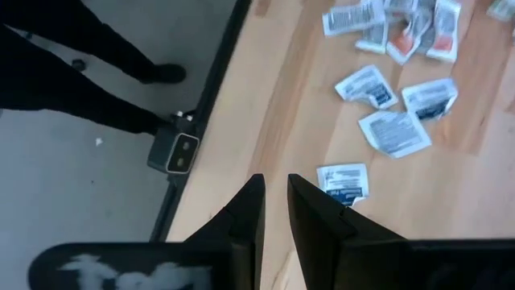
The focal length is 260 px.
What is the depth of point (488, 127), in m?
0.247
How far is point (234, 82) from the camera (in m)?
0.312
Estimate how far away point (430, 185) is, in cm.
25.2
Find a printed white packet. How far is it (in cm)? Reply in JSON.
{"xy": [430, 97], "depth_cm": 26.0}
